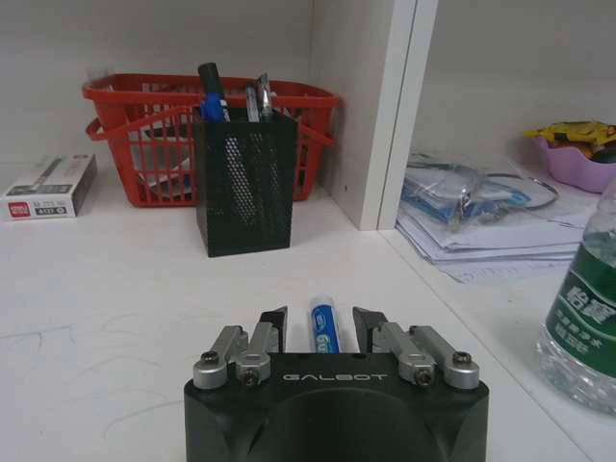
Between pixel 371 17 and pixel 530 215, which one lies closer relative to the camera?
pixel 371 17

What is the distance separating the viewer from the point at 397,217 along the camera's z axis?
394 mm

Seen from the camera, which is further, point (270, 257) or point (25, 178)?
point (25, 178)

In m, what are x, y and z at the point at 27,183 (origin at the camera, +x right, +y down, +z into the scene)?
(-0.271, -0.050, 0.368)

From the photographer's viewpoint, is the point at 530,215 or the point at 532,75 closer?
the point at 530,215

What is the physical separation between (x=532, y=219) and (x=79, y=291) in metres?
0.420

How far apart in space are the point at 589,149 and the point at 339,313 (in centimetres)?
53.2

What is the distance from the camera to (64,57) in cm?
44.7

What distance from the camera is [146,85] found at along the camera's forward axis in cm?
46.7

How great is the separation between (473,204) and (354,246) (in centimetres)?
13.1

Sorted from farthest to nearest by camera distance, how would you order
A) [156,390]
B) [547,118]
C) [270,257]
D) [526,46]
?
[547,118] → [526,46] → [270,257] → [156,390]

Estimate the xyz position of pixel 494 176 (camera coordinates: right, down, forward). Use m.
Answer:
(0.249, -0.075, 0.488)

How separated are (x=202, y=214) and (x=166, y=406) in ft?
0.570

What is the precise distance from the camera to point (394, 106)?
0.328 m

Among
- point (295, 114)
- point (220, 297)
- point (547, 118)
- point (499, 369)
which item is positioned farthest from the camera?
point (547, 118)

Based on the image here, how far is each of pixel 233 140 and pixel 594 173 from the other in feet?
1.726

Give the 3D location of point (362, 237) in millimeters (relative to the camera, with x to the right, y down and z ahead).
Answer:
(57, 3, 364)

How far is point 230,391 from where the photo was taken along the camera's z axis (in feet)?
0.379

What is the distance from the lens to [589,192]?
549mm

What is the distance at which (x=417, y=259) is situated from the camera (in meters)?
0.330

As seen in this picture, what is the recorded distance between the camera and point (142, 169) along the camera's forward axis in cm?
36.4

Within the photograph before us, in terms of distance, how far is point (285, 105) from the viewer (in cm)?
35.9

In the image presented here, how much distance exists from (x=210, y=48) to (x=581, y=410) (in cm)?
51.2
